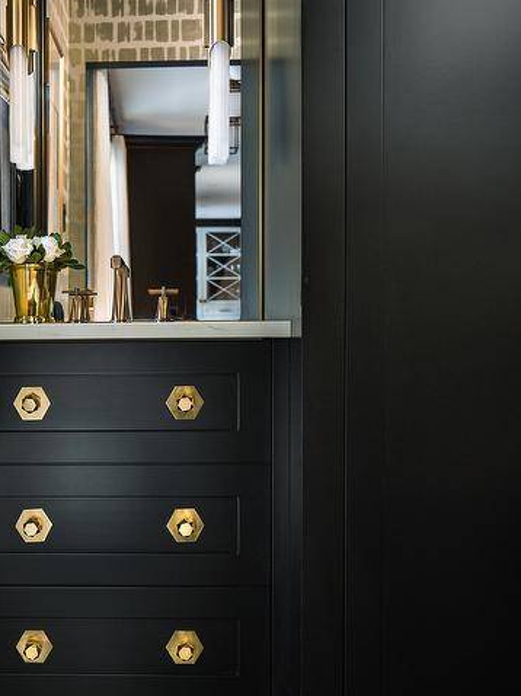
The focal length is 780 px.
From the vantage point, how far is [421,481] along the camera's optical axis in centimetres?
146

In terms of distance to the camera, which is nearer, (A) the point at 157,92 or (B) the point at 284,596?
(B) the point at 284,596

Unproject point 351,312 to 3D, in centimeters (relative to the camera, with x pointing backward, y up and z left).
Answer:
(-147, 7, -17)

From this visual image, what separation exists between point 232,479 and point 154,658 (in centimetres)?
44

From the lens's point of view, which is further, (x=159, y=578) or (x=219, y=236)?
(x=219, y=236)

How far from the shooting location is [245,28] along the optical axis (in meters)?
2.22

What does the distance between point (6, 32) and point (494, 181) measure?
1376 mm

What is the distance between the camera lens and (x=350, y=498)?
1.46 metres

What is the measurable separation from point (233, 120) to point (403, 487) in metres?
1.17

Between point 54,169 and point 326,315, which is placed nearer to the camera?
point 326,315

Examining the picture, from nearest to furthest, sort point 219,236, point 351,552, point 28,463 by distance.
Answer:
point 351,552
point 28,463
point 219,236

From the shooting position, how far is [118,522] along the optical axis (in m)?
1.72

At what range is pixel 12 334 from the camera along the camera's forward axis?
171 centimetres

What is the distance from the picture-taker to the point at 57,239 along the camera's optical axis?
6.71 ft

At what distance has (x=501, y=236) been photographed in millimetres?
1470

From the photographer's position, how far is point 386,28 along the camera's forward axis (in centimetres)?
148

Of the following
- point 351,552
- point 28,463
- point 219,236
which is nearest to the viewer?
point 351,552

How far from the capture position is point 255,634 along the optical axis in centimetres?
170

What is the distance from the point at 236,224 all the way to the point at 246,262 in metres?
0.10

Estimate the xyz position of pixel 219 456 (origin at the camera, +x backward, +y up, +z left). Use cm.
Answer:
(-173, -24, 9)

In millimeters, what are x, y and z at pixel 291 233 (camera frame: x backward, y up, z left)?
(-1572, 225, -62)

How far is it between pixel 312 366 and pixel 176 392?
0.39 m

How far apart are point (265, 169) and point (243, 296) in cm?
33
